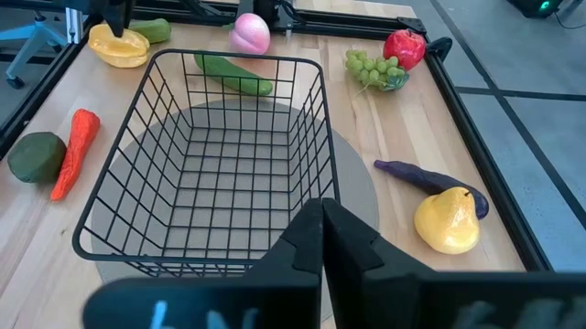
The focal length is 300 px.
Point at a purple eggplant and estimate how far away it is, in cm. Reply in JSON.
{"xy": [434, 182], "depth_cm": 42.5}
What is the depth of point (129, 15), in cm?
49.9
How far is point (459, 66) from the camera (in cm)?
224.3
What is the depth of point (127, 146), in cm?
44.1
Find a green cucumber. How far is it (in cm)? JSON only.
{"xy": [153, 28], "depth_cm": 58.7}
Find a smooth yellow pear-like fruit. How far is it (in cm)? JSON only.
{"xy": [446, 219], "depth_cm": 35.4}
